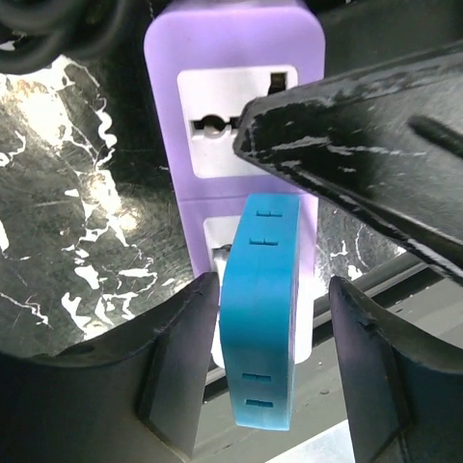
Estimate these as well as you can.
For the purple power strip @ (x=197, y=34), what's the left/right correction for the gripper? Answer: 1.9 centimeters to the left or so.
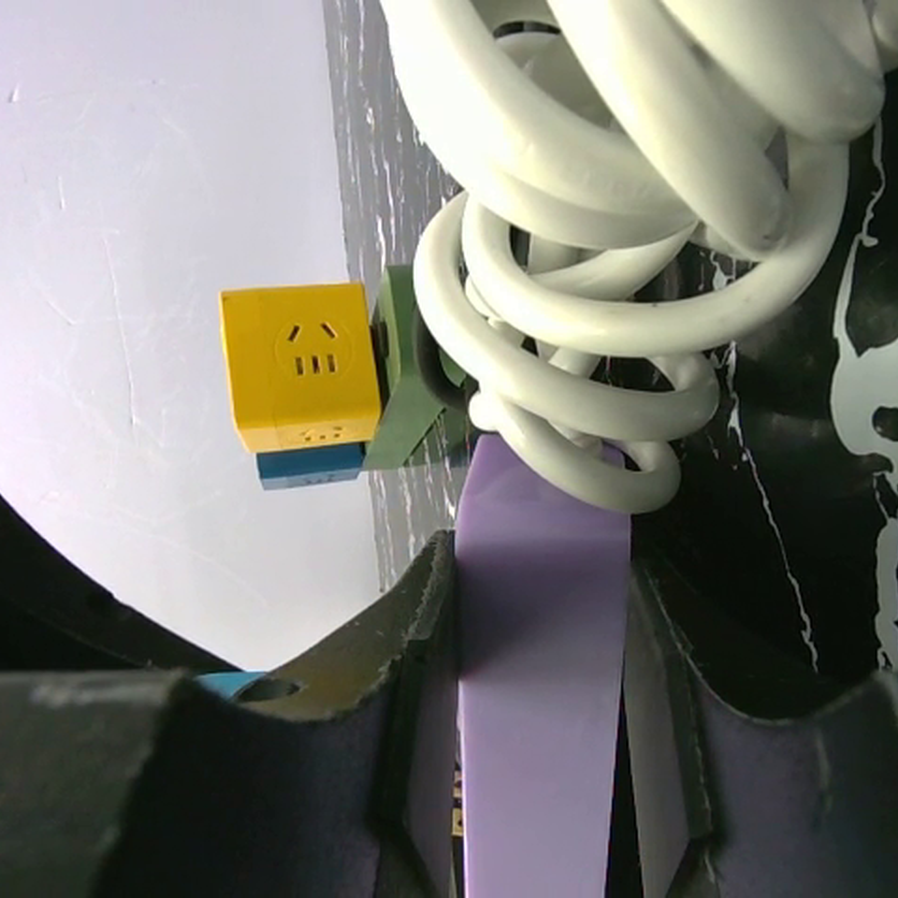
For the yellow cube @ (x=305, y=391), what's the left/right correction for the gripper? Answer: 10.0 centimeters to the left or so.
